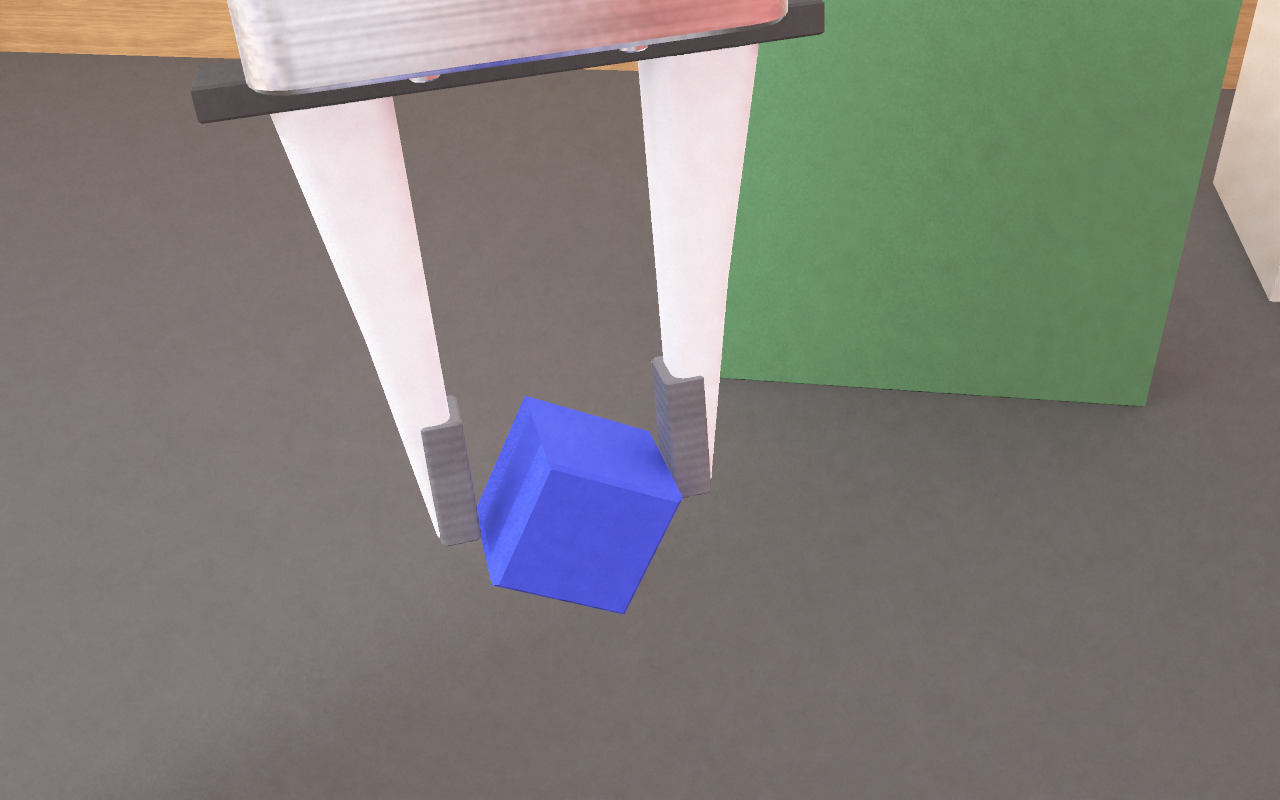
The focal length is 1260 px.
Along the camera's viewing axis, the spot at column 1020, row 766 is 1.3 m out.
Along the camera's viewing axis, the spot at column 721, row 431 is 1.8 m out.
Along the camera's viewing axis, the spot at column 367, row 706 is 1.4 m out.
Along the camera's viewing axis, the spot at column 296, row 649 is 1.5 m out.
